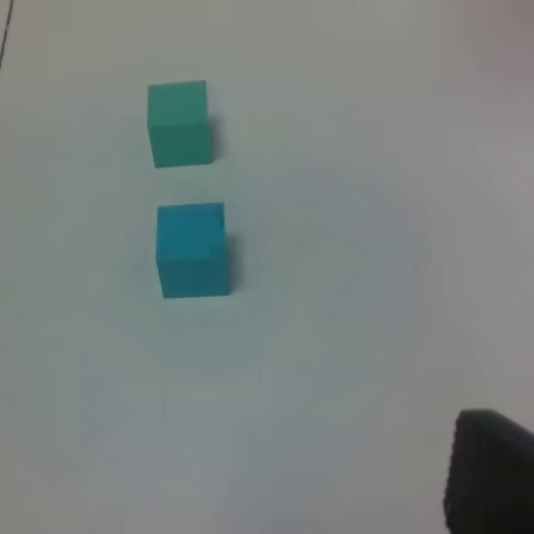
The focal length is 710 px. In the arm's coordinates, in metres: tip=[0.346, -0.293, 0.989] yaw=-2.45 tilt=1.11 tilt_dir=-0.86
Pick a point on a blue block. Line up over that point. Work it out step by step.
Blue block: at (193, 249)
Spot straight below the gripper: below the image
Offset right in the image: about 0.017 m
Offset up in the image: about 0.202 m
Image right, in the arm's axes = (cos(yaw), sin(yaw)) = (cos(-2.45), sin(-2.45)) = (-0.770, -0.638)
Image up, in the arm's axes = (-sin(yaw), cos(yaw)) = (0.638, -0.770)
Move = offset right * image right + offset up * image up = 0.017 * (-0.770, -0.638) + 0.202 * (0.638, -0.770) = (0.116, -0.166) m
New position = tip + move = (0.346, -0.293) + (0.116, -0.166) = (0.462, -0.459) m
Length of the move = sqrt(0.116^2 + (-0.166)^2) = 0.203 m
Lined up before the move (within 0.02 m)? 0.203 >= 0.02, so no
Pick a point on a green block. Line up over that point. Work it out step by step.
Green block: at (179, 122)
Spot straight below the gripper: below the image
Offset right in the image: about 0.012 m
Offset up in the image: about 0.303 m
Image right, in the arm's axes = (cos(yaw), sin(yaw)) = (cos(-2.45), sin(-2.45)) = (-0.770, -0.638)
Image up, in the arm's axes = (-sin(yaw), cos(yaw)) = (0.638, -0.770)
Move = offset right * image right + offset up * image up = 0.012 * (-0.770, -0.638) + 0.303 * (0.638, -0.770) = (0.184, -0.241) m
New position = tip + move = (0.346, -0.293) + (0.184, -0.241) = (0.530, -0.534) m
Length of the move = sqrt(0.184^2 + (-0.241)^2) = 0.303 m
Lined up before the move (within 0.02 m)? 0.303 >= 0.02, so no
